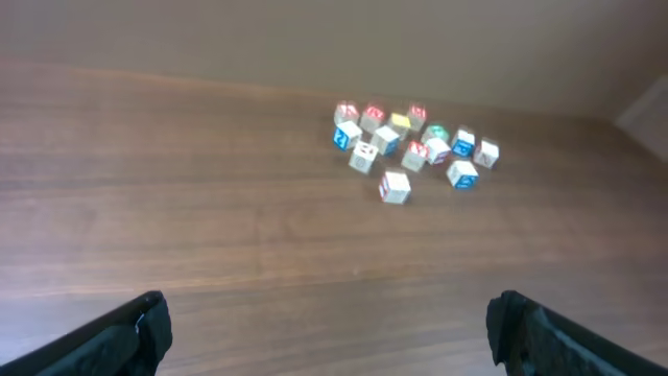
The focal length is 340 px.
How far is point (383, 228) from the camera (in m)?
0.429
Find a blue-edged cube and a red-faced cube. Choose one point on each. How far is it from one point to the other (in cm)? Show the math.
Blue-edged cube: pixel (349, 132), depth ≈ 50.6 cm
Red-faced cube: pixel (415, 155), depth ≈ 51.4 cm
Offset across the image ≈ 10.7 cm
Depth offset = 51.4 - 50.6 = 0.8 cm
Distance = √(offset across the image² + depth offset²) = √(10.7² + 0.8²) = 10.7 cm
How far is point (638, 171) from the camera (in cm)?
72.8
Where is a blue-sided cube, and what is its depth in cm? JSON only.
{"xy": [464, 137], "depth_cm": 58.1}
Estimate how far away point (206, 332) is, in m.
0.293
